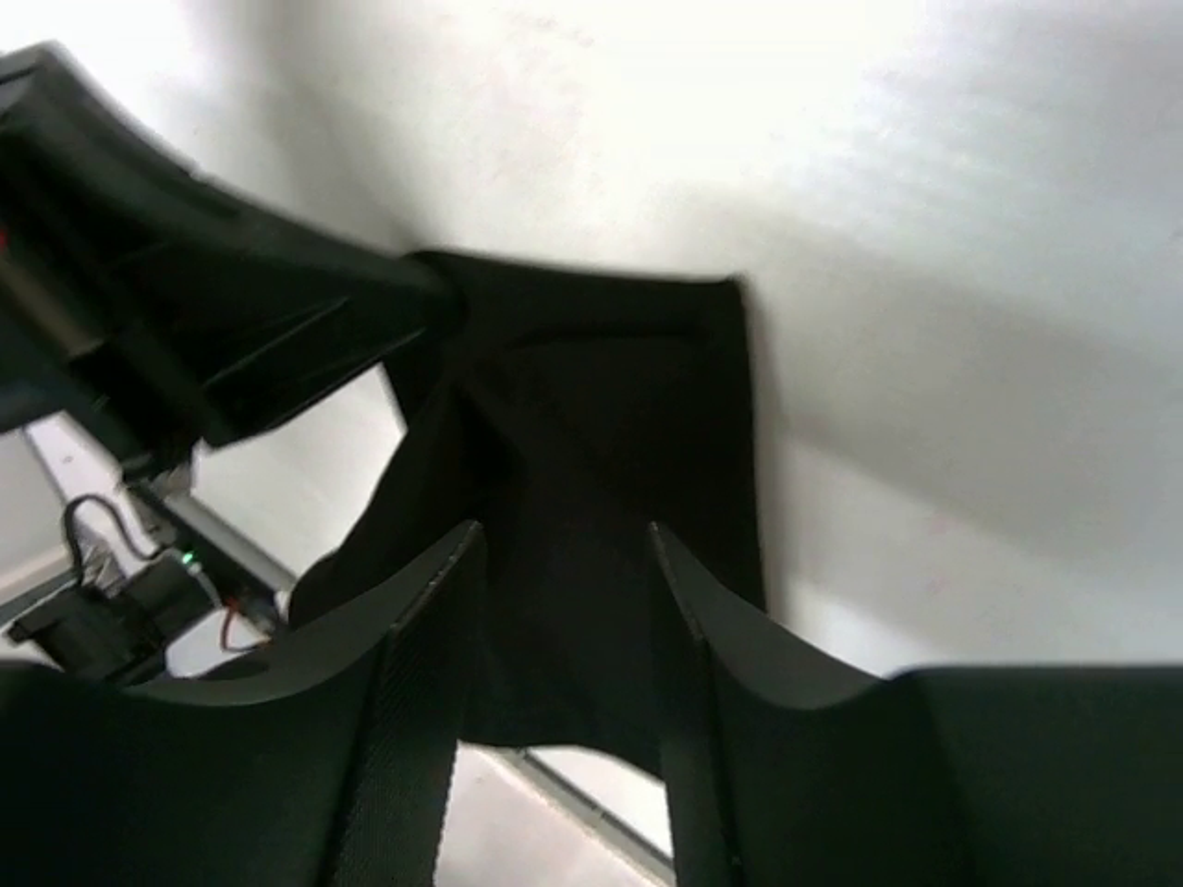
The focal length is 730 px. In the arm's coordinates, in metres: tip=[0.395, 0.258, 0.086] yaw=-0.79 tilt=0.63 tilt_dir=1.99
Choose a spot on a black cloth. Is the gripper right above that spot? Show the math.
Black cloth: pixel (581, 416)
Spot straight below the gripper: (718, 382)
Gap right in the picture ≈ -0.042 m
Gap up in the picture ≈ -0.026 m
Picture right, in the arm's axes = (cos(yaw), sin(yaw)) = (cos(-0.79), sin(-0.79)) = (0.704, -0.710)
Picture up, in the arm's axes = (-sin(yaw), cos(yaw)) = (0.710, 0.704)
Move = gap right × picture right + gap up × picture up = -0.042 × (0.704, -0.710) + (-0.026) × (0.710, 0.704) = (-0.048, 0.012) m
New position = tip + move = (0.395, 0.258) + (-0.048, 0.012) = (0.347, 0.270) m
Length of the move = √((-0.048)² + 0.012²) = 0.049 m
Lined up (within 0.02 m)? 0.049 ≥ 0.02, so no
